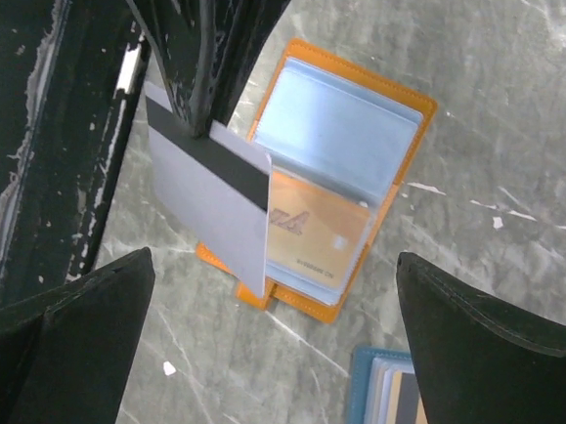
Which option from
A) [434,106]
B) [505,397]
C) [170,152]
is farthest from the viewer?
[434,106]

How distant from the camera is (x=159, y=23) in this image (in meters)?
0.127

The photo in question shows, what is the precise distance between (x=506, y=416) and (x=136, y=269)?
0.107m

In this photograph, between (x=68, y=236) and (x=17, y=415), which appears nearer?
(x=17, y=415)

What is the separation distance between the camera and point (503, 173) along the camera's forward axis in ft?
0.874

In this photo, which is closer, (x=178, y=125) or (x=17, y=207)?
(x=178, y=125)

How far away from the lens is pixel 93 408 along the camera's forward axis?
105 mm

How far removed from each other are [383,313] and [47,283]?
0.242m

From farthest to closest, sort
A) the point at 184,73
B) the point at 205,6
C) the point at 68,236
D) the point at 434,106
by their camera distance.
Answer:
the point at 68,236
the point at 434,106
the point at 184,73
the point at 205,6

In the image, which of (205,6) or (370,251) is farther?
(370,251)

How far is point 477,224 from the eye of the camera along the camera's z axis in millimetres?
270

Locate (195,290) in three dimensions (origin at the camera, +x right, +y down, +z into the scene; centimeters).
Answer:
(-6.1, 5.5, 29.7)

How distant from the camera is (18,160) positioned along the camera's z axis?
12.04 inches

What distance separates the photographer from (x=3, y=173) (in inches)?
12.13

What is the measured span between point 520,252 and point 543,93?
0.332ft

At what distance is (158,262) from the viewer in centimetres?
30.0

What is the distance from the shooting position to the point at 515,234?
0.267m

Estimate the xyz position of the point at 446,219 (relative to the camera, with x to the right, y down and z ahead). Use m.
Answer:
(0.105, 0.005, 0.272)

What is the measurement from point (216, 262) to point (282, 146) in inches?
3.53

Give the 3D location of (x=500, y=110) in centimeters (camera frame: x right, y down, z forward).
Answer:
(13.7, -6.4, 26.5)

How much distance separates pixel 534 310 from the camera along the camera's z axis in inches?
10.50

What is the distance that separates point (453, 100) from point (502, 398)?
232 mm

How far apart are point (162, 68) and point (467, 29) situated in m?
0.216
